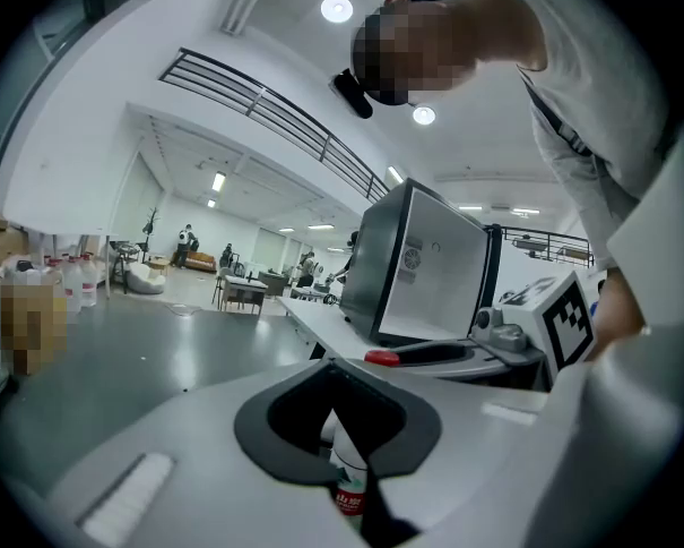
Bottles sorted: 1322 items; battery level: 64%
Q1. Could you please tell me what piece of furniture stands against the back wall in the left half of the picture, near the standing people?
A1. It is a brown sofa.

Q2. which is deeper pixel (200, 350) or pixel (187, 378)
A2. pixel (200, 350)

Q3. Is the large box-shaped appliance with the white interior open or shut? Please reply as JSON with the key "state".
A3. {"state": "open"}

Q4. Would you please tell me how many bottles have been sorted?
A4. So far, 1322 items have been sorted.

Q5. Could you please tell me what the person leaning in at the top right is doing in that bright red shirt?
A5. The shirt is white, not red.

